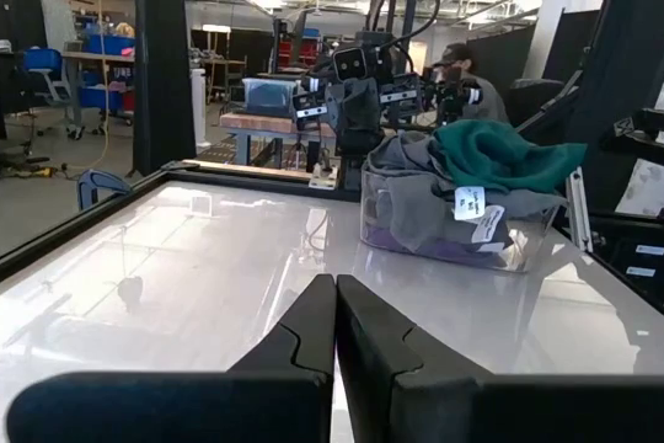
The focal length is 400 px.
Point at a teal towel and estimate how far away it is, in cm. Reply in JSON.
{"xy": [497, 161], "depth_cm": 49.3}
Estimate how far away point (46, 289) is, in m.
0.417
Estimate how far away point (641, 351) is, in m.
0.391
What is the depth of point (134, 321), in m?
0.380
